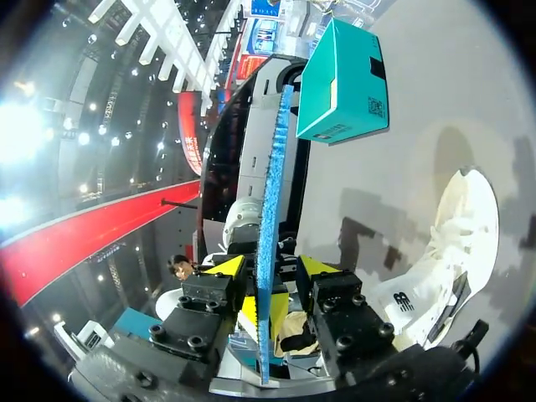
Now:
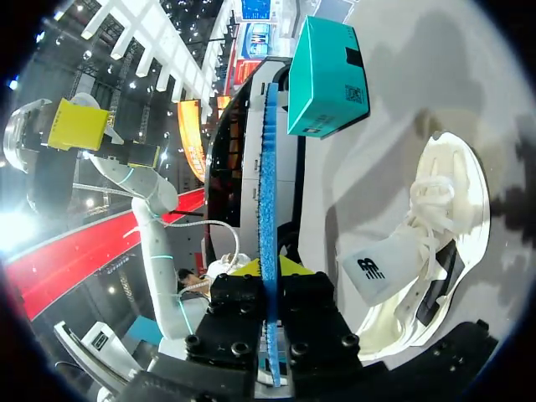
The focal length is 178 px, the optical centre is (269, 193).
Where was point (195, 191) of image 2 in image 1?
[190, 183]
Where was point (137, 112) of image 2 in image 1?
[137, 100]
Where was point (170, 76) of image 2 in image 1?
[173, 66]
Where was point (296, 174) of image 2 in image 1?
[294, 174]
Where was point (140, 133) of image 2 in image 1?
[138, 121]
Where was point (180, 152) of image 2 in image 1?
[177, 143]
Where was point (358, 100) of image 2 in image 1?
[380, 114]
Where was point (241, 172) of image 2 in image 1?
[238, 168]
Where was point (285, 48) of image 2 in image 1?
[291, 46]
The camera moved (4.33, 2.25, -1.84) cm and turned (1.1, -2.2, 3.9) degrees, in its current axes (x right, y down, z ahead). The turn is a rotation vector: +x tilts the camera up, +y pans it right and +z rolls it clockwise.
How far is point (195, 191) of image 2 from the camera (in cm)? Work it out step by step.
Match in image 1: (190, 183)
Lens distortion: too large to triangulate
Depth ≈ 658.9 cm
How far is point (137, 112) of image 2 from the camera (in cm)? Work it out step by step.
Match in image 1: (137, 100)
Lens distortion: too large to triangulate
Depth ≈ 403.7 cm
